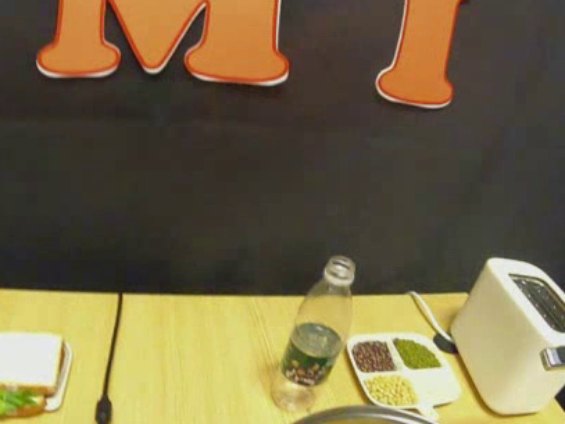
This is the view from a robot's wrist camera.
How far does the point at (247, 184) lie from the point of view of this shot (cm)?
68.8
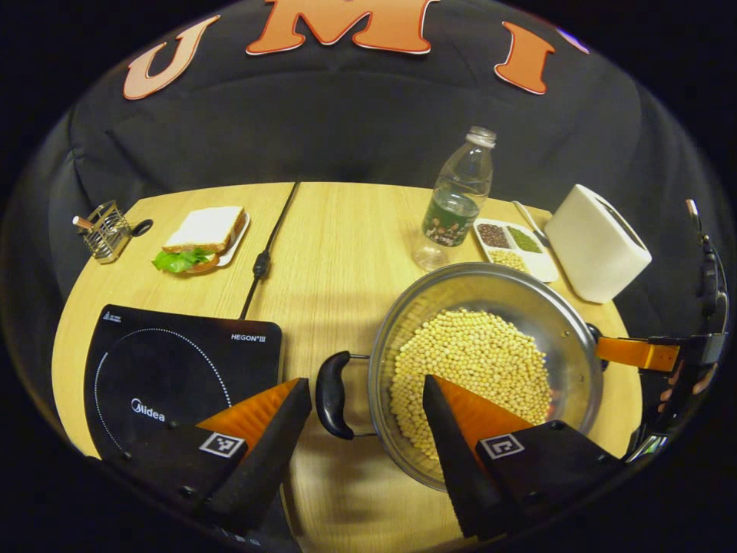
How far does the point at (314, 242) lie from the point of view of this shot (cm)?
35.4
